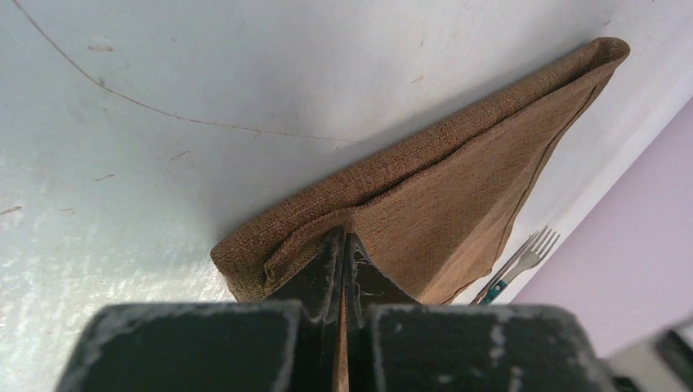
[request] Between the spot at pixel <37, 256> and the spot at pixel <292, 136>, which is further from where the shot was taken?
[reply] the spot at pixel <292, 136>
[request] How far is the spot at pixel <412, 86> located from the spot at pixel <37, 256>? (Unit: centimeters)
[reply] about 11.8 centimetres
[request] I'm wondering how far the spot at pixel <292, 136> is from the spot at pixel <611, 151>. (Unit: centimeters)
[reply] about 50.8 centimetres
[request] I need the depth offset of the spot at pixel <412, 86> relative to the spot at pixel <293, 282>, please. (Unit: centimeters)
[reply] about 3.7 centimetres
[request] Judging from the image, how far is the spot at pixel <600, 102> from the spot at pixel <293, 282>? (Unit: centimeters)
[reply] about 31.6 centimetres
